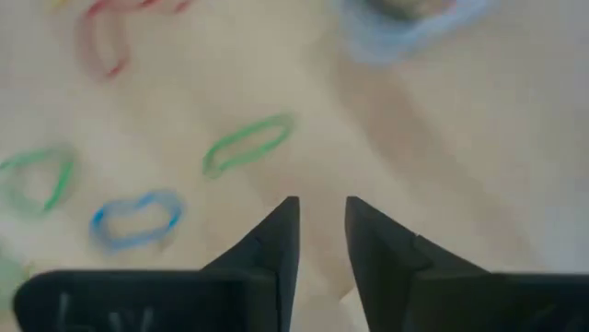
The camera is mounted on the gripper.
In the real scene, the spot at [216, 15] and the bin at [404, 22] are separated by 15.0 centimetres, point to point.
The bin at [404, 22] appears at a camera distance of 23.1 centimetres.
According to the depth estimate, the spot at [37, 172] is 24.7 centimetres from the camera.
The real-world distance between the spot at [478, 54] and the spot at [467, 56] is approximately 0.8 centimetres.
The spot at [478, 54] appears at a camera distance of 22.6 centimetres.
